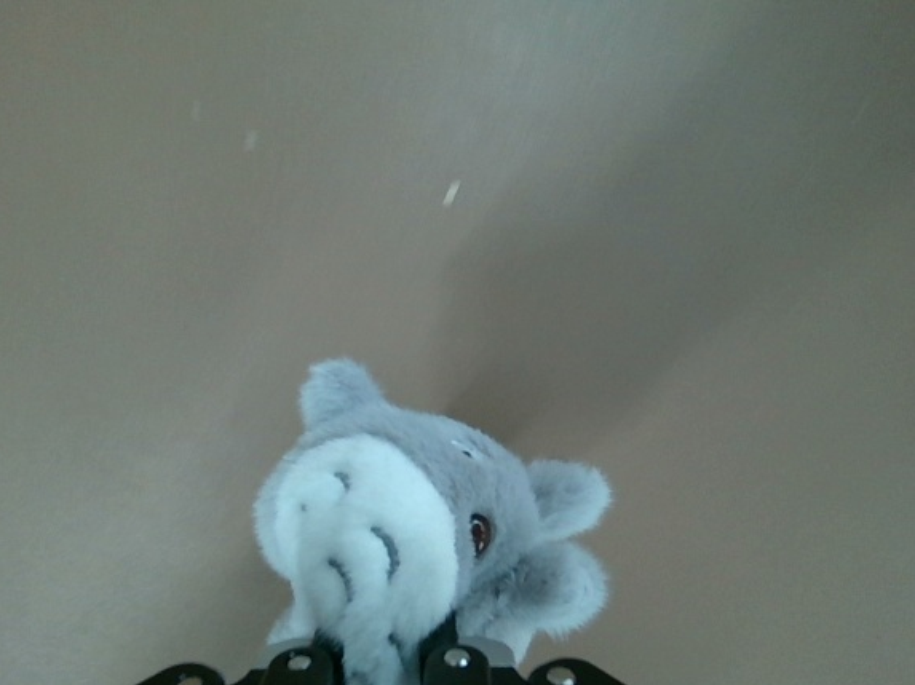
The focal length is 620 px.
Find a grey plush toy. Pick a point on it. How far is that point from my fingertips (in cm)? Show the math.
Where the fingertips would meet: pixel (392, 610), depth ~ 16.4 cm
Grey plush toy: pixel (400, 519), depth ~ 12.9 cm
Ahead = object depth - fingertip depth = 12.9 - 16.4 = -3.5 cm
Right of the fingertips ~ 0.4 cm
Down from the fingertips ~ -3.2 cm
Straight-line distance = sqrt(ahead**2 + right**2 + down**2) = sqrt((-3.5)**2 + 0.4**2 + (-3.2)**2) = 4.8 cm
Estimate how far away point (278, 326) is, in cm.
26.3
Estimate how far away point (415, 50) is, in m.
0.243
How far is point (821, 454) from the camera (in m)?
0.274
